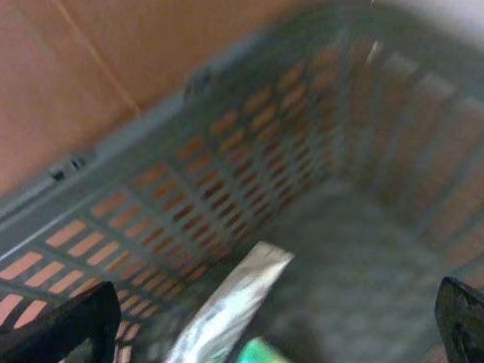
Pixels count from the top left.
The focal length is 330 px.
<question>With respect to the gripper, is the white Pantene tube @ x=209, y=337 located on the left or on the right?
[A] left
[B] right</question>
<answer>[A]</answer>
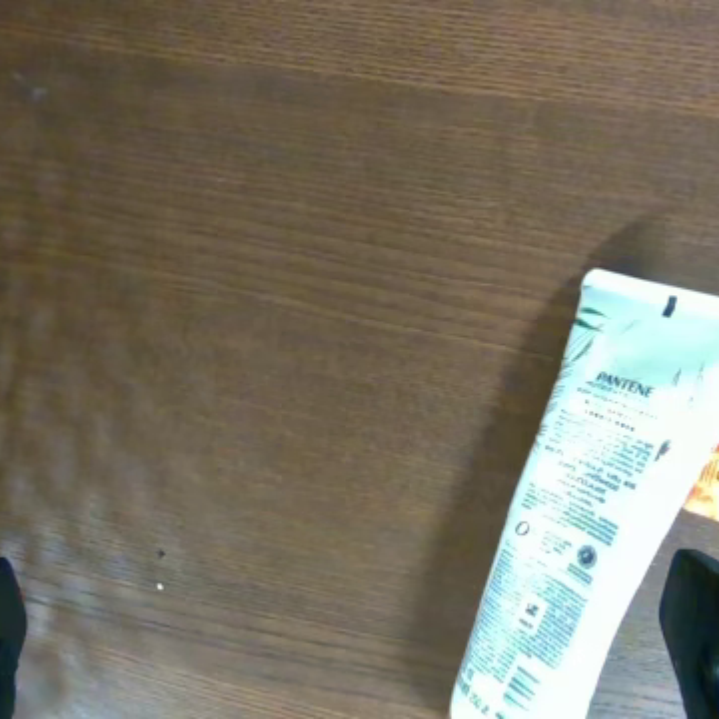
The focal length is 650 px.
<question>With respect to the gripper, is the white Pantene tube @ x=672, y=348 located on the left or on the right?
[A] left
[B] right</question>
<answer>[B]</answer>
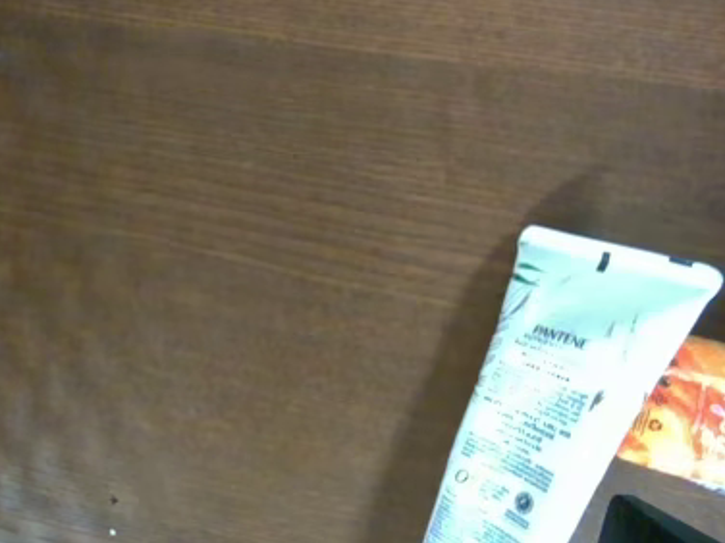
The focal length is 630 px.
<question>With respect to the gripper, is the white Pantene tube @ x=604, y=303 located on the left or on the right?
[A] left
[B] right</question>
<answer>[B]</answer>
